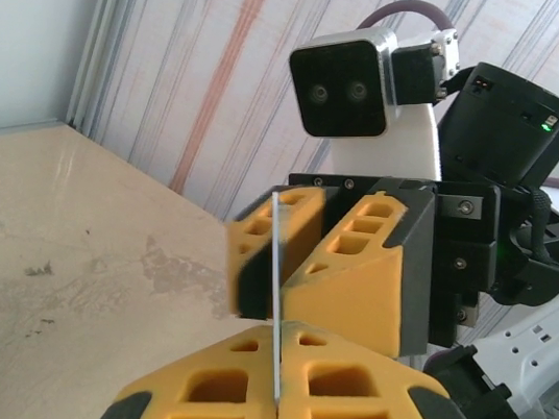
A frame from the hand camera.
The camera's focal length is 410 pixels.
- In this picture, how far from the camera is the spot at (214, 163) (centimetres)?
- 79.1 cm
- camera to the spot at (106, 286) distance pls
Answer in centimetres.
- 48.9 cm
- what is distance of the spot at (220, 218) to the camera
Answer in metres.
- 0.823 m
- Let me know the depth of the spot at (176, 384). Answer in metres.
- 0.067 m
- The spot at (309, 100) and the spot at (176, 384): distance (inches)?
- 5.7 in
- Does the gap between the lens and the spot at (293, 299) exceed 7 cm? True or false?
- true
